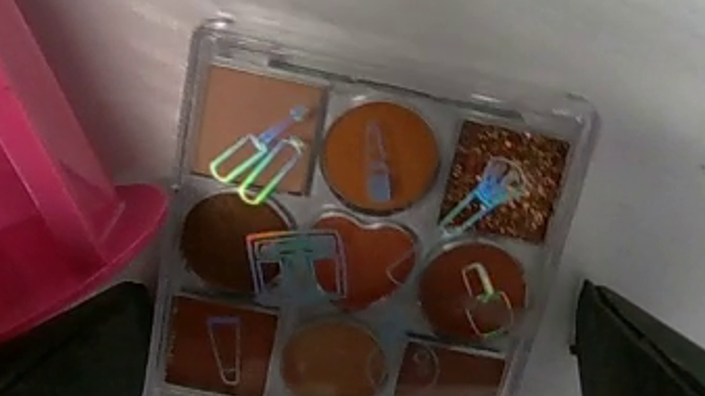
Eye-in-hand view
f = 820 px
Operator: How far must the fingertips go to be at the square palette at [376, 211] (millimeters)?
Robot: 18 millimeters
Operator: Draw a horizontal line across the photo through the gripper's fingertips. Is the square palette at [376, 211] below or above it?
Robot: above
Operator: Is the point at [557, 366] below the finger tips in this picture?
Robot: yes
